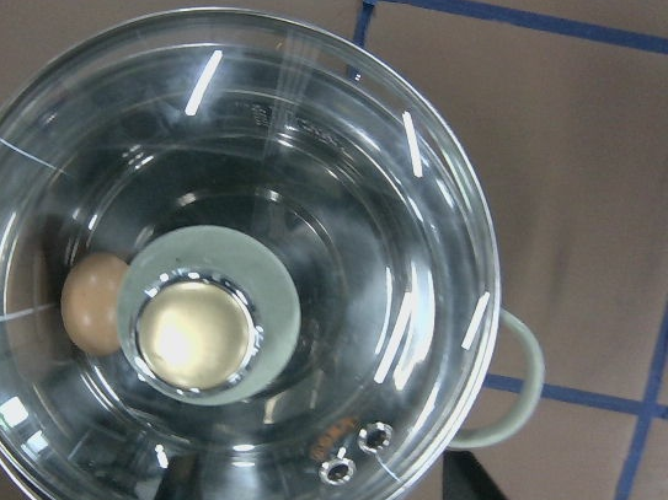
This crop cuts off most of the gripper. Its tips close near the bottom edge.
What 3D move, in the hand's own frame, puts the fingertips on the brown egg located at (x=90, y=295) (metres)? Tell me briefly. Shift 0.113 m left, 0.029 m up and 0.154 m forward.
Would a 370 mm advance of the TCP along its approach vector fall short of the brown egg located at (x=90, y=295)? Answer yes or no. No
